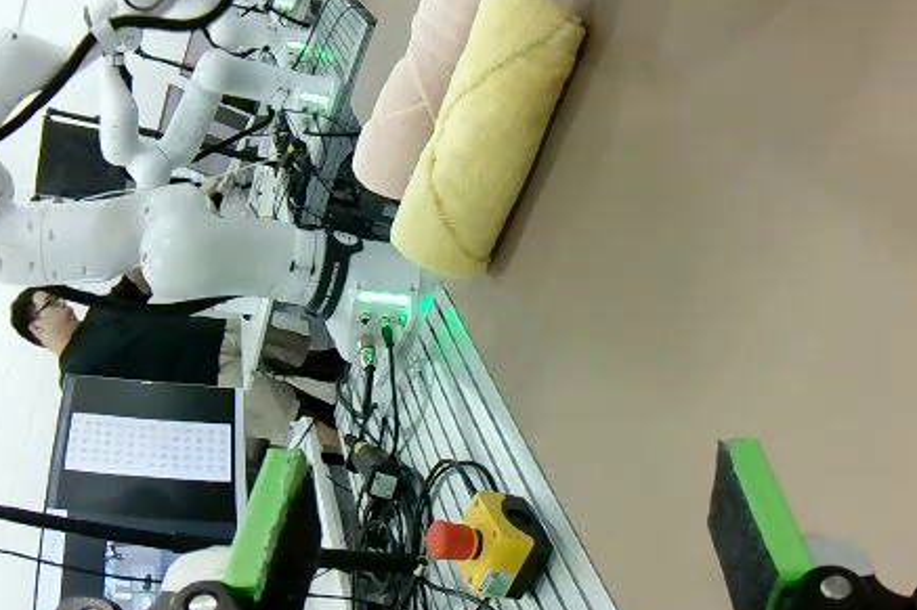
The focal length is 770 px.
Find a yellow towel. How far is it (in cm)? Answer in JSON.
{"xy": [515, 63], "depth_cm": 50.3}
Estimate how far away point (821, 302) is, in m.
0.30
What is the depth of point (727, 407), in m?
0.34
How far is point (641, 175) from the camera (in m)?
0.44
